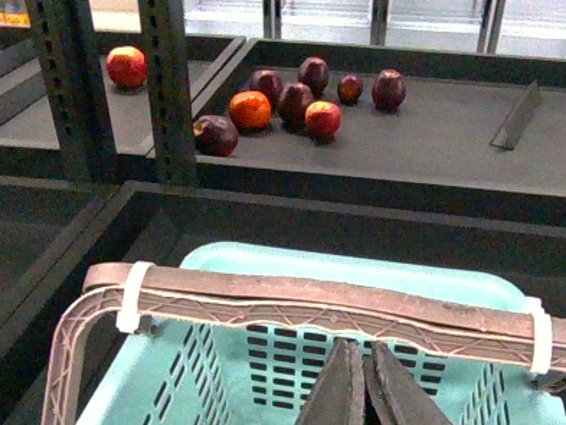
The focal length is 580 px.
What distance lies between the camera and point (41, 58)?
815 mm

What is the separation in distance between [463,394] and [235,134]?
73.1 cm

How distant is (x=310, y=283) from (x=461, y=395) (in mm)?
292

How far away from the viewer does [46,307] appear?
25.45 inches

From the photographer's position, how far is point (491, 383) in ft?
1.451

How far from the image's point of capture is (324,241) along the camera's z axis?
2.726 ft

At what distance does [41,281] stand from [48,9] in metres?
0.359

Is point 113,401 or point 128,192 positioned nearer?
point 113,401

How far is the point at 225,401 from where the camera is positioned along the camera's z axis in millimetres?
539

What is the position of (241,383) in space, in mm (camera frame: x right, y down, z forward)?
(-40, 164, 545)

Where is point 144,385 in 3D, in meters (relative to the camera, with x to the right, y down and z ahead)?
(-0.094, 0.118, 0.390)

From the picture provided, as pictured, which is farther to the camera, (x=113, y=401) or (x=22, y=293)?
(x=22, y=293)

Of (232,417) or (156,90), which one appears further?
(156,90)

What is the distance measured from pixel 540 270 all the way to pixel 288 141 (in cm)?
58.9

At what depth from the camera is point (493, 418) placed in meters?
0.419

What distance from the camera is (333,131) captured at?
47.36 inches

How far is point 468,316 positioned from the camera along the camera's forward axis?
26.9 centimetres

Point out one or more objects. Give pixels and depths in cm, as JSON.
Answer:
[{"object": "handle", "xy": [321, 304], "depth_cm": 27.7}, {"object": "basket", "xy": [264, 381], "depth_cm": 54.2}]
